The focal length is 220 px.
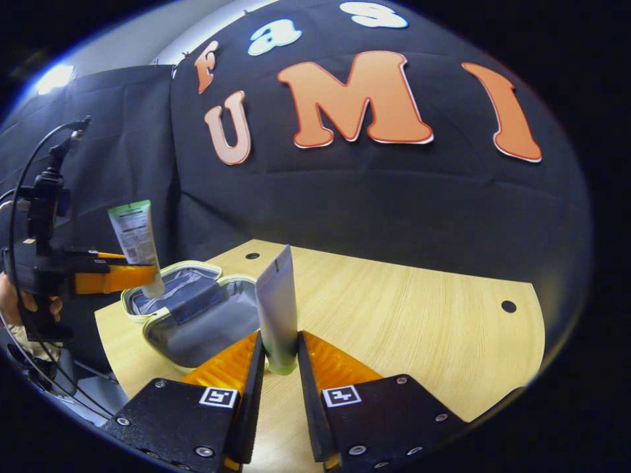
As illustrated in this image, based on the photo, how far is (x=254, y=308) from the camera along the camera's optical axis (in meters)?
0.44

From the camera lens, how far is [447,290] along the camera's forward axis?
43.9cm

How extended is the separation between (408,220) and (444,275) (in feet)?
0.67

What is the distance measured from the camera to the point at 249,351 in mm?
100

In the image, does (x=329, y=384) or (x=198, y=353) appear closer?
(x=329, y=384)

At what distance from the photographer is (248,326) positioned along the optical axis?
1.257 ft

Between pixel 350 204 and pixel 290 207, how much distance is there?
0.665 feet

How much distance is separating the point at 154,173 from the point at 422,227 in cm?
109.5

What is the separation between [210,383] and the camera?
2.52 inches

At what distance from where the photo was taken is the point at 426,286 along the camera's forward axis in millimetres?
470

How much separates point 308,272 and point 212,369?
0.52 m

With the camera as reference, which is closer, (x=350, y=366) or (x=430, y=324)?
(x=350, y=366)

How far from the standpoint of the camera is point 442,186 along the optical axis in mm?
400

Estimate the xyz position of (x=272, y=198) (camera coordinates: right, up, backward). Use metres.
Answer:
(-0.139, 0.142, -0.675)

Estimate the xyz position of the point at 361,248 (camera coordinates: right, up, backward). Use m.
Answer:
(0.137, -0.039, -0.610)

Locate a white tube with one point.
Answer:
(277, 309)

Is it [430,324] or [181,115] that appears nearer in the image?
[430,324]

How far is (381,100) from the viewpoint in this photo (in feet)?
1.16
